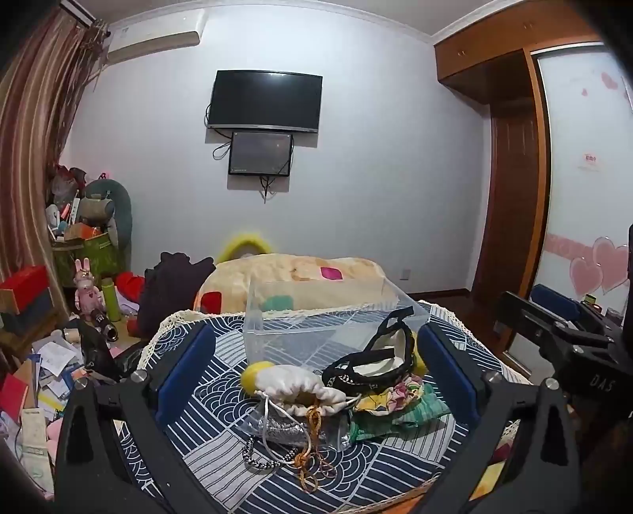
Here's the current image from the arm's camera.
Input: Tell me the distance between the camera and point (436, 271). A rough figure will do.
Output: 206 cm
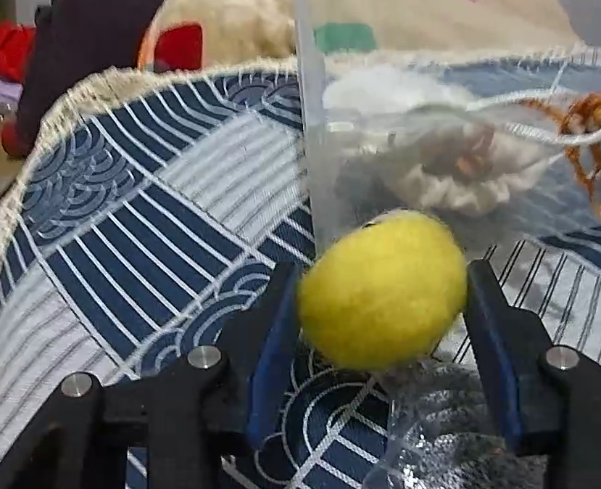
Input: Tell me the distance between the camera and point (474, 194). A rough figure will do.
Output: 15 cm
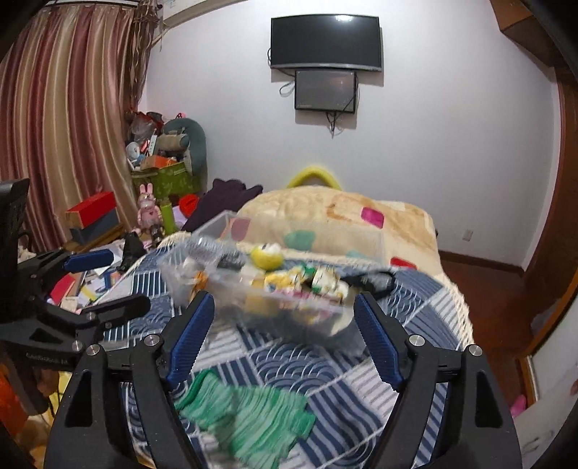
Input: Tell me the distance between the camera and point (370, 100). A rough figure will do.
Output: 114 cm
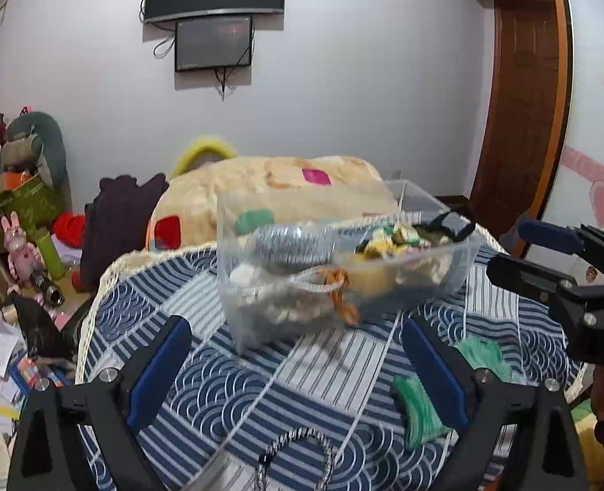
Input: Tell me the distance between the camera and point (230, 79). A rough figure will do.
Output: 121 cm
